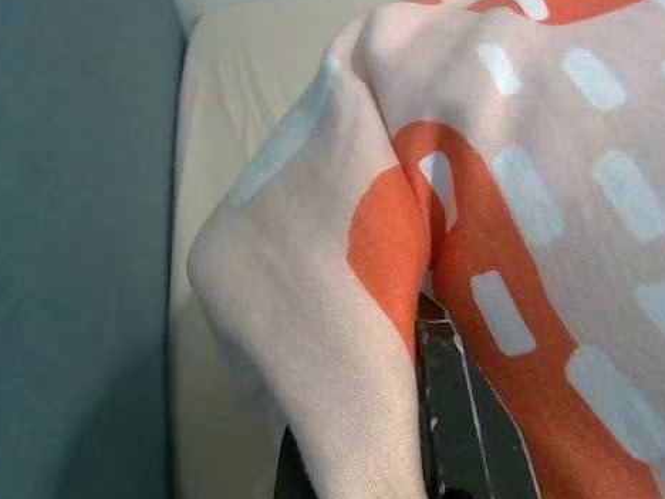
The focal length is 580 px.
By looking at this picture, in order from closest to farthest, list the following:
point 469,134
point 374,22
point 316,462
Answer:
point 316,462 → point 469,134 → point 374,22

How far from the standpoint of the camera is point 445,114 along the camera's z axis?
11.0 cm

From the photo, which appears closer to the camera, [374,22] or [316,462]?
[316,462]

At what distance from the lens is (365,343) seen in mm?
75

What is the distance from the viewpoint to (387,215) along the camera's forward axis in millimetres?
94

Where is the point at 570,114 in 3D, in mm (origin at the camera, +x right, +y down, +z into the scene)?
(45, -26, 108)

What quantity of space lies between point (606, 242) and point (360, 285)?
0.141ft

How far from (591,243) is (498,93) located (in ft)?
0.117

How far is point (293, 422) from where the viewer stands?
7.0 centimetres

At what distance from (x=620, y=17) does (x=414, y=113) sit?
0.167 ft

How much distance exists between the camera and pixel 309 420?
0.069m

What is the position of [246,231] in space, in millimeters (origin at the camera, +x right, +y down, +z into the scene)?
(-15, -3, 102)

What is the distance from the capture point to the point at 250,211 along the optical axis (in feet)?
0.349

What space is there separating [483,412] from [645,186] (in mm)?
52

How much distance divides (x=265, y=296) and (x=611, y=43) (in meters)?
0.088

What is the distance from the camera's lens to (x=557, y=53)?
0.116m

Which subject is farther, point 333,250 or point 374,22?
point 374,22

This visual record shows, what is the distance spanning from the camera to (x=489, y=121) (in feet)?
0.355

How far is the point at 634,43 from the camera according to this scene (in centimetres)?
11.4

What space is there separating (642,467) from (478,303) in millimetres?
34

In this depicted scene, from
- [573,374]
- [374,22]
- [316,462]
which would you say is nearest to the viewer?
[316,462]

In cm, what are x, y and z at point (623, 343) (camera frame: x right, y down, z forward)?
(4.4, 1.4, 8.6)

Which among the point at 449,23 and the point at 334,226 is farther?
the point at 449,23
